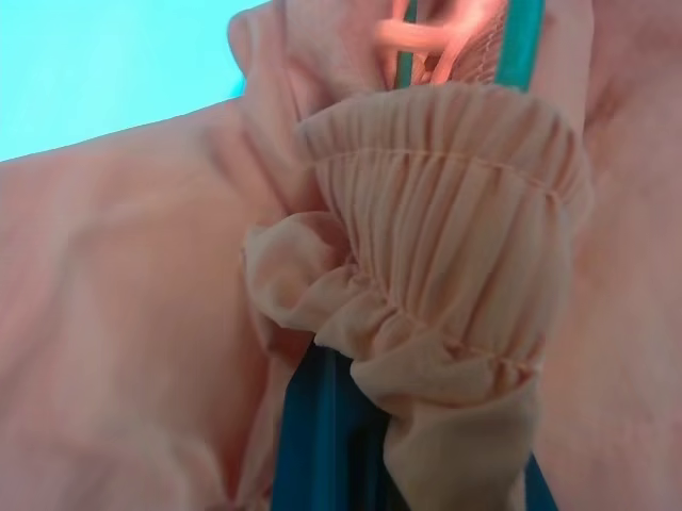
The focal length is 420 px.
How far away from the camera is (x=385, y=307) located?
64 mm

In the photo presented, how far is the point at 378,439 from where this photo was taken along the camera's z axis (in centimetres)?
6.4

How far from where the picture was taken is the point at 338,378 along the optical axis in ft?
0.21

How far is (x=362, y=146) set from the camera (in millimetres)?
66

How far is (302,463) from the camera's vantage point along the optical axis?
59 mm

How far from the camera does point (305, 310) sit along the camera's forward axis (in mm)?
70

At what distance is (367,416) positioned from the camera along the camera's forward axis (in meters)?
0.06
